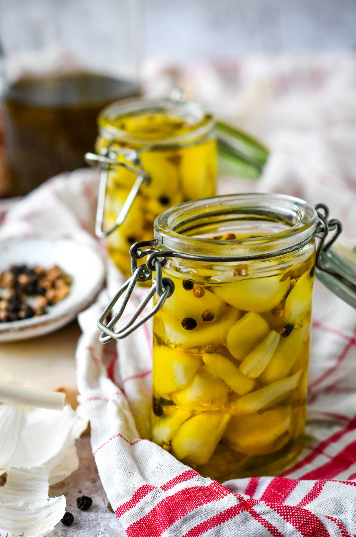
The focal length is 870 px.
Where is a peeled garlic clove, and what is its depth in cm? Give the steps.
Location: (254, 293)
Opposite edges: (217, 294), (287, 290)
Span in the image = sqrt((287 - 217)^2 + (294 - 290)^2) = 70 px
Real span ≈ 2.4 cm
Depth = focal length * real span / span in the image = 870 * 2.4 / 70 = 29.8 cm
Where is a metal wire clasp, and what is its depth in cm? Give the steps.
Location: (126, 291)
Opposite edges: (107, 342), (157, 251)
Span in the image = sqrt((157 - 107)^2 + (342 - 251)^2) = 104 px
Real span ≈ 3.5 cm
Depth = focal length * real span / span in the image = 870 * 3.5 / 104 = 29.3 cm
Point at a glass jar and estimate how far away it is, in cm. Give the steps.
Location: (150, 166)
Opposite edges: (108, 249), (185, 100)
Span in the image = sqrt((185 - 108)^2 + (249 - 100)^2) = 168 px
Real span ≈ 8.0 cm
Depth = focal length * real span / span in the image = 870 * 8.0 / 168 = 41.4 cm
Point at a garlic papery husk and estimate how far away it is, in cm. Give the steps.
Location: (48, 440)
Opposite edges: (29, 467), (71, 407)
Span in the image = sqrt((71 - 29)^2 + (467 - 407)^2) = 73 px
Real span ≈ 2.8 cm
Depth = focal length * real span / span in the image = 870 * 2.8 / 73 = 33.4 cm
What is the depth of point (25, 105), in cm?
56.3
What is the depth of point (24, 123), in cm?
56.5
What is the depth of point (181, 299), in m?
0.300
